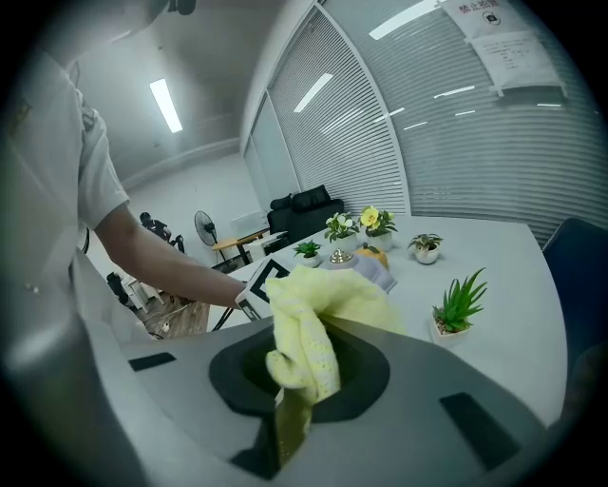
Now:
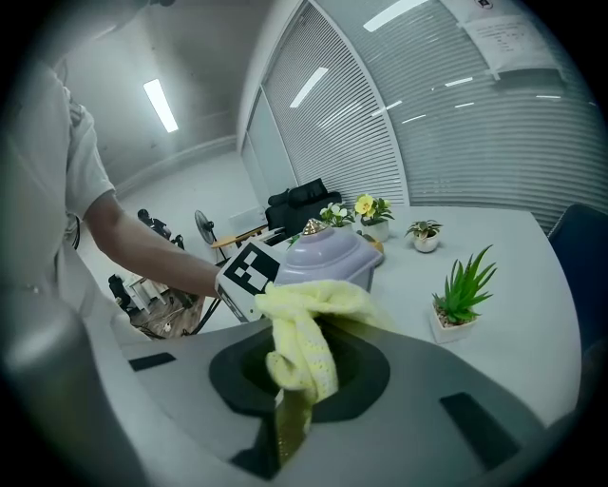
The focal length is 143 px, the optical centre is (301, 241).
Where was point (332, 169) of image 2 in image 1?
[335, 174]
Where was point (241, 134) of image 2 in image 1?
[245, 137]
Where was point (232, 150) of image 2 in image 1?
[235, 152]
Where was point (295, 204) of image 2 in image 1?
[299, 210]
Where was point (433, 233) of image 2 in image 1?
[434, 246]
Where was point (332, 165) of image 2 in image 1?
[334, 170]
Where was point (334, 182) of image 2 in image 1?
[337, 188]
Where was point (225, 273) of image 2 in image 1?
[251, 289]
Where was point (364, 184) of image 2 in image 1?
[366, 190]
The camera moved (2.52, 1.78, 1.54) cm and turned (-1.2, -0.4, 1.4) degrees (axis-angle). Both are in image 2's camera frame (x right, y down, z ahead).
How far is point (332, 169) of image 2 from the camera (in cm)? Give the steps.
Same point in image 1: (335, 174)
Lens distortion: small
Without the rotation = (335, 174) rotated by (1.2, 0.4, -1.4) degrees = (335, 169)
Parallax in x = 335 - 332 = 3 px, too small to triangulate
Depth ≈ 102.7 cm
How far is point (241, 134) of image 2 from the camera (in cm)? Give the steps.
Same point in image 1: (245, 137)
Lens distortion: too large to triangulate
Depth ≈ 237.9 cm
